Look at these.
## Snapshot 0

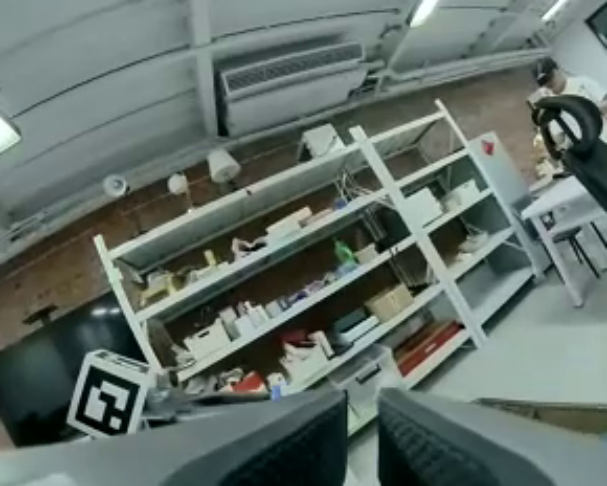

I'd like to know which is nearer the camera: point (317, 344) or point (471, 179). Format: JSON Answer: {"answer": "point (317, 344)"}
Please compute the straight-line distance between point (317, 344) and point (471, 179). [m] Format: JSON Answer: {"answer_m": 2.07}
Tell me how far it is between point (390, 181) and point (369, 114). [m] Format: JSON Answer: {"answer_m": 1.27}
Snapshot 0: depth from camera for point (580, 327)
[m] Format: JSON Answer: {"answer_m": 1.40}
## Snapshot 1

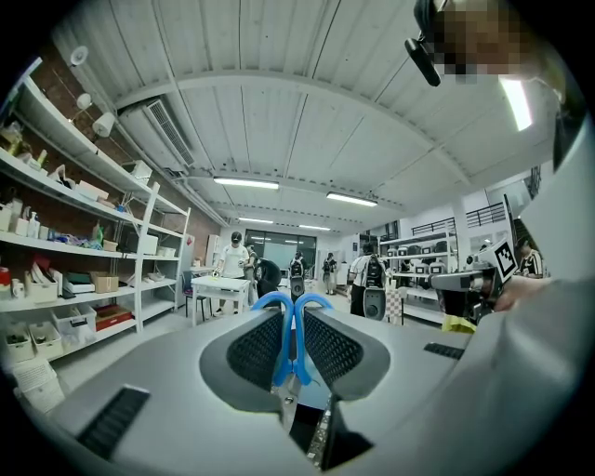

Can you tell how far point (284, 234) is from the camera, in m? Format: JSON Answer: {"answer_m": 4.88}
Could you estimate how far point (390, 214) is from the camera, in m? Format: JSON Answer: {"answer_m": 3.88}
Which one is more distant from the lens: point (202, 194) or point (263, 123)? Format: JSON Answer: {"answer": "point (202, 194)"}
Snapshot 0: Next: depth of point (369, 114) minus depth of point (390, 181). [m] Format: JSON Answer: {"answer_m": 0.88}
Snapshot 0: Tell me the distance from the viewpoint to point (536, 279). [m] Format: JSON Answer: {"answer_m": 2.29}
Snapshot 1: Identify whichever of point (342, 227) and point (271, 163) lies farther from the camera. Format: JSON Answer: {"answer": "point (342, 227)"}
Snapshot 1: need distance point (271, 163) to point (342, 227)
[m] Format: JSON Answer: {"answer_m": 3.42}
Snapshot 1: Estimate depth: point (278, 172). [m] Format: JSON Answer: {"answer_m": 2.58}
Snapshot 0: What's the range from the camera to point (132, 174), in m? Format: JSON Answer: {"answer_m": 2.50}
